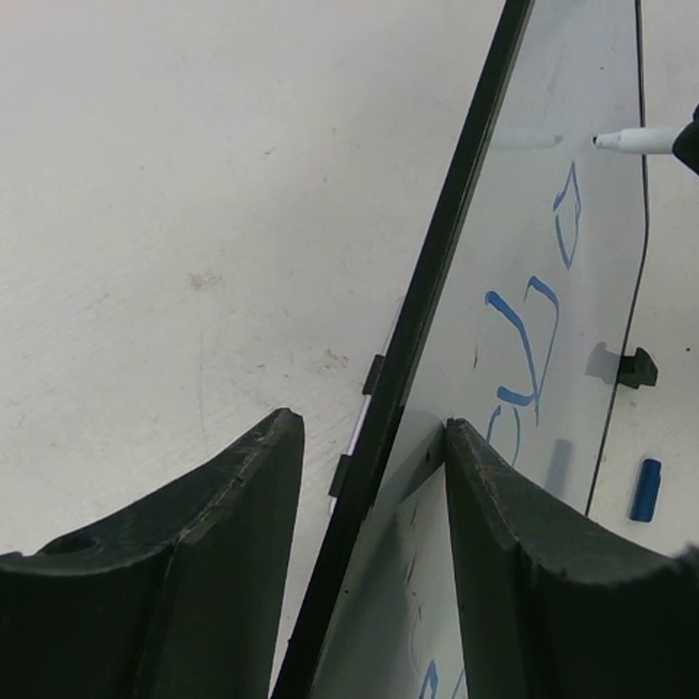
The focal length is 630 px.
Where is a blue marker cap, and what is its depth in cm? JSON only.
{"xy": [651, 469], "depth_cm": 41.0}
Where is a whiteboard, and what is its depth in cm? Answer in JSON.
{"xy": [517, 364], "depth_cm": 19.7}
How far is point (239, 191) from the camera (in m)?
0.424
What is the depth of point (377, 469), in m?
0.122
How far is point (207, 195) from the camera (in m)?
0.420
